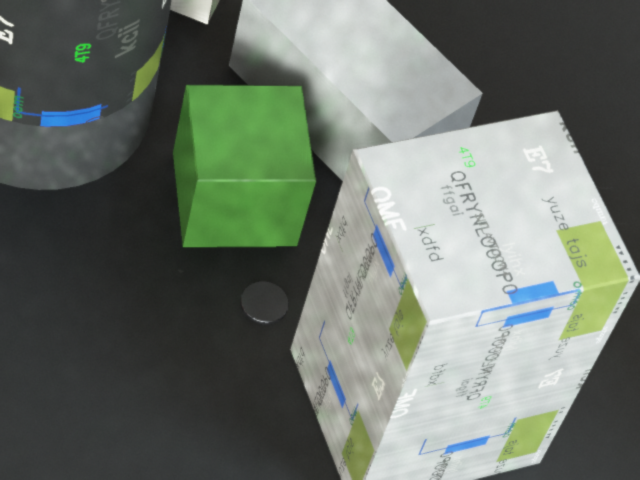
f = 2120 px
**Question:** Which is nearer in depth, the box at (459,301) or the cube at (243,166)?
**Answer:** box

**Question:** Looking at this photo, what's the depth of the block at (352,72) in cm? Number only.
**Answer:** 80

**Question:** Depth-wise, the spot at (584,317) or the coin at (264,302): which comes first?
**Answer:** spot at (584,317)

**Question:** What distance separates the spot at (318,210) from the camera in cm? Number only.
**Answer:** 82

**Question:** What's the z-distance of the spot at (36,117) from the camera in cm? Number only.
**Answer:** 76

